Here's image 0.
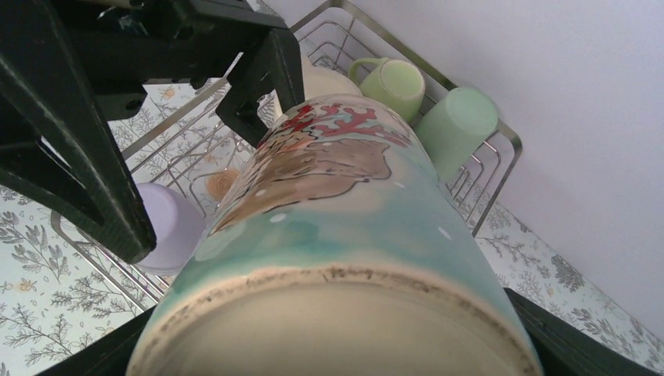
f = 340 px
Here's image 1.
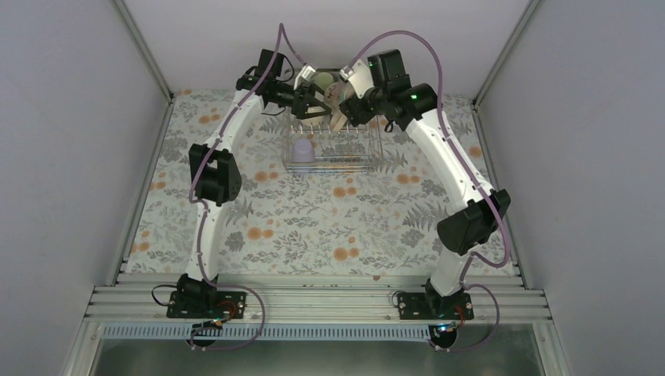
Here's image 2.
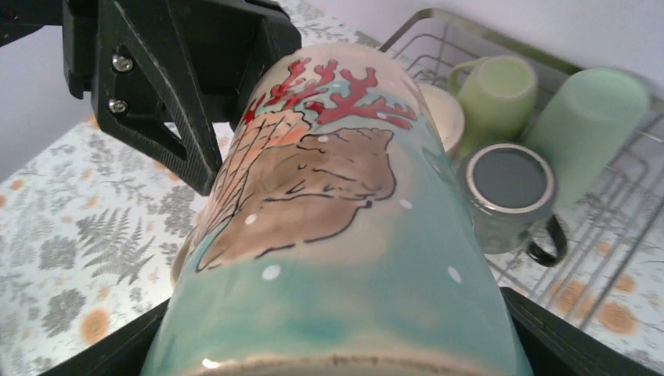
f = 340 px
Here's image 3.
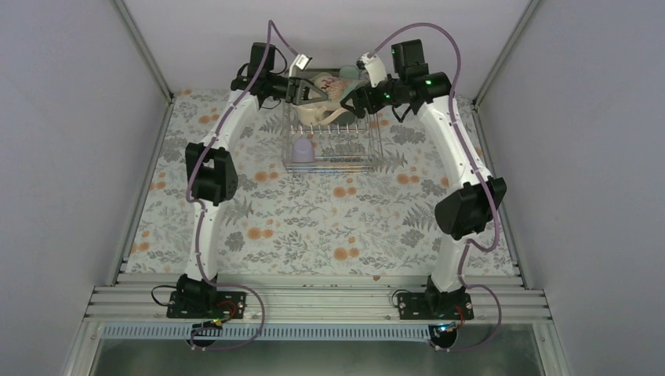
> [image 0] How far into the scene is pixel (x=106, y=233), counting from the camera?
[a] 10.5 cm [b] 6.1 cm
[a] 10.5 cm
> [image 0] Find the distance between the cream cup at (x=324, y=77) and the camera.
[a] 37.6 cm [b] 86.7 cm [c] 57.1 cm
[a] 37.6 cm
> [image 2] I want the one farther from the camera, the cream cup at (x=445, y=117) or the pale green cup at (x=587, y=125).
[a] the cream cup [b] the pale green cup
[a] the cream cup
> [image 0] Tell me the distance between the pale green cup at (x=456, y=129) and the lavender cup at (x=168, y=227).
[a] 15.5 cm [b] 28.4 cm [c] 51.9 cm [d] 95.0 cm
[b] 28.4 cm
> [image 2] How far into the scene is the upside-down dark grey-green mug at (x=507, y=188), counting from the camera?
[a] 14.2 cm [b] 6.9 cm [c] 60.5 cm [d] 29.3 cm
[d] 29.3 cm
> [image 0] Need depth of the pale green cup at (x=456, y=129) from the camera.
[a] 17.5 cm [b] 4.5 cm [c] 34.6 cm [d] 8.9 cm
[c] 34.6 cm
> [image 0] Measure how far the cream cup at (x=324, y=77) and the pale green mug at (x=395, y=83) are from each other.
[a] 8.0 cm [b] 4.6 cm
[a] 8.0 cm
